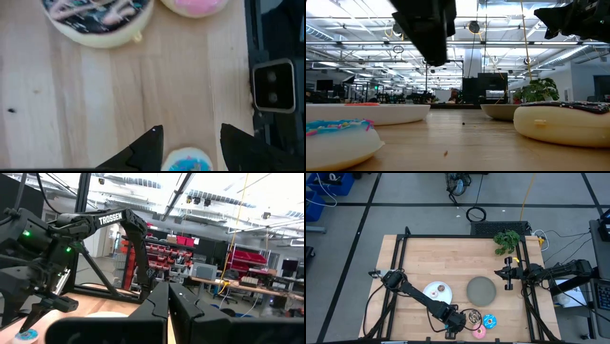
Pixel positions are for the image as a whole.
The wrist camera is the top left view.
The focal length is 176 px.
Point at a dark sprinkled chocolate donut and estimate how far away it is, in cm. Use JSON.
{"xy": [97, 18], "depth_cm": 12.4}
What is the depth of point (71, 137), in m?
0.148
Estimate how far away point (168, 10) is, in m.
0.165
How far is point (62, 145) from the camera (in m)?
0.147
